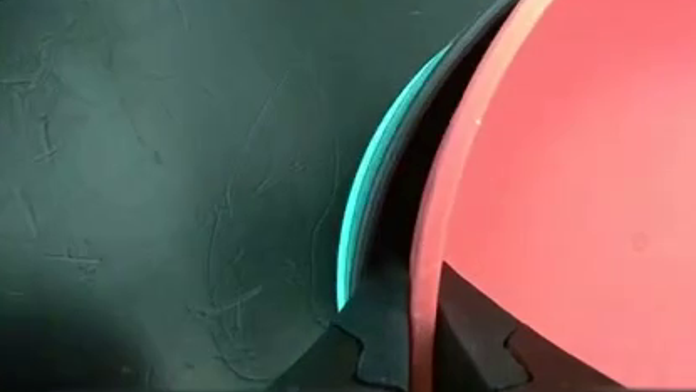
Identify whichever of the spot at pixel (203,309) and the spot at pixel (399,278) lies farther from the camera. The spot at pixel (203,309)
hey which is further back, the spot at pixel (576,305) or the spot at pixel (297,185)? The spot at pixel (297,185)
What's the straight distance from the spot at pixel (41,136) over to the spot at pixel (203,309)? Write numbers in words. Seven centimetres
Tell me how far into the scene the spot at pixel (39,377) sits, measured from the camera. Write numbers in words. Seventeen centimetres
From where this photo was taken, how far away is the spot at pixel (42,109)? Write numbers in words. Seventeen centimetres
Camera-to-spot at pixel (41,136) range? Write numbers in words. Seventeen centimetres
